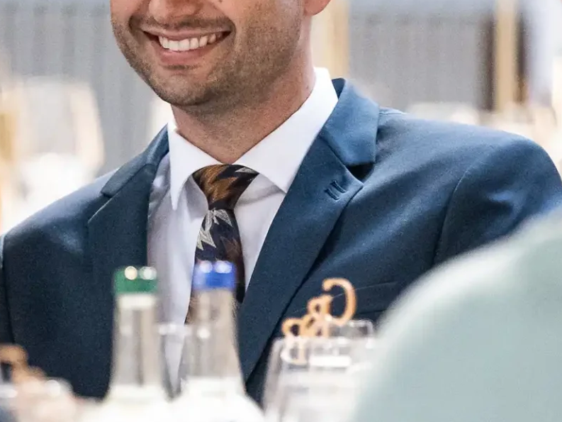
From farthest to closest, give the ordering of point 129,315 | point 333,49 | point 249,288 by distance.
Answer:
point 333,49 → point 249,288 → point 129,315

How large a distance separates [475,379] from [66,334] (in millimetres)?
2487

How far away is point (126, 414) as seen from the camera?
3.36m

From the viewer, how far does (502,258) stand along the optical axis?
6.93ft

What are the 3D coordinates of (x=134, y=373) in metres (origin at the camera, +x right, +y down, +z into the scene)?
(-0.14, 0.16, 3.38)

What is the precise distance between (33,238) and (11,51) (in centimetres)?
959

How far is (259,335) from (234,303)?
0.66 ft

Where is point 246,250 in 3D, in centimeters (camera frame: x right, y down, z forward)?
(-5, 5, 455)

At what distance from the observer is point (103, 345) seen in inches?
174

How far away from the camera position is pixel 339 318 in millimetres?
4415

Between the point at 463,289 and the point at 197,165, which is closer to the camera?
the point at 463,289

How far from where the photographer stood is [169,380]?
378 centimetres

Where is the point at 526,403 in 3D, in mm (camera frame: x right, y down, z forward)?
(142, 111, 2012)

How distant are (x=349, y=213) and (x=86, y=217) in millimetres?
354

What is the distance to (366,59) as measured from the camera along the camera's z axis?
49.4 ft

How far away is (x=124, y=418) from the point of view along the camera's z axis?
11.0ft

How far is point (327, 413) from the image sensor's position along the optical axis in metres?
3.45

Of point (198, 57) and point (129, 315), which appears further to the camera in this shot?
point (198, 57)

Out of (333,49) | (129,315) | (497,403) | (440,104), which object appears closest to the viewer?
(497,403)

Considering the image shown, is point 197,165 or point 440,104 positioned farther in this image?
point 440,104

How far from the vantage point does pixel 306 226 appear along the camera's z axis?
4434mm

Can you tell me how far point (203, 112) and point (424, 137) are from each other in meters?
0.31

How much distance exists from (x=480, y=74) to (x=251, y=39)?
33.8ft
